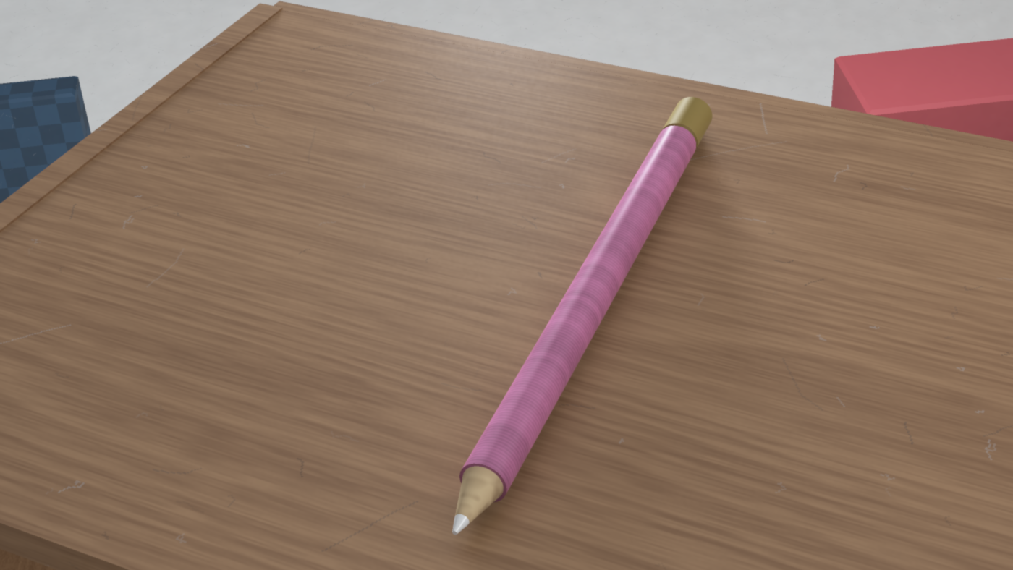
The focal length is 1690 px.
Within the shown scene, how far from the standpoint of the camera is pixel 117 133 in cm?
36.0

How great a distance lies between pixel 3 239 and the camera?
0.330 metres

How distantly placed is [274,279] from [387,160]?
45 millimetres

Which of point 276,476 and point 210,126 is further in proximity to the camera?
point 210,126

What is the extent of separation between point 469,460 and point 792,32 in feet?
10.442

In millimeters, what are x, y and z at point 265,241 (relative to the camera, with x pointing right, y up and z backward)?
(-46, 8, -325)

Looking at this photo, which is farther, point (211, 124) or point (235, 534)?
point (211, 124)

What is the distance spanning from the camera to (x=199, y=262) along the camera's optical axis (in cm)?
32.0

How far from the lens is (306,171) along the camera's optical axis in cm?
34.5

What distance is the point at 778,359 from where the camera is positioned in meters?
0.288

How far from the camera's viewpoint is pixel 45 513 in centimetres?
26.6

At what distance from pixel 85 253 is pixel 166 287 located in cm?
2.2

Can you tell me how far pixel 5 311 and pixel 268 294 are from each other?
0.048 meters

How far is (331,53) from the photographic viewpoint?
385mm

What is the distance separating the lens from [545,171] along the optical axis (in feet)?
1.115

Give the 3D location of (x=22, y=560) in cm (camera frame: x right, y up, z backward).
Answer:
(-10.4, -5.9, -36.3)

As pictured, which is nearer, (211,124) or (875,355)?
(875,355)
